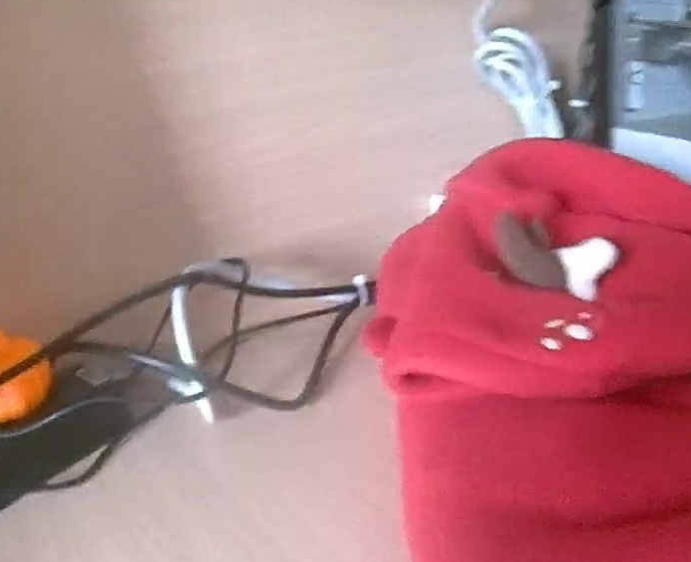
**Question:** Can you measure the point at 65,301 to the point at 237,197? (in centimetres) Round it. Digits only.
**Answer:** 13

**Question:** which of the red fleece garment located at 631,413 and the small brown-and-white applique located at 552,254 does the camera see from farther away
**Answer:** small brown-and-white applique

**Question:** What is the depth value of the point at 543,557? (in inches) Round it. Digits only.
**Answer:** 9

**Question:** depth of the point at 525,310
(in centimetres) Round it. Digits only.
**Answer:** 31

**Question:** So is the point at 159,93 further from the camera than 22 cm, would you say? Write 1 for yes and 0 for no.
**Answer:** 1

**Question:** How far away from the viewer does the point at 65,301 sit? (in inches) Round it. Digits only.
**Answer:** 17

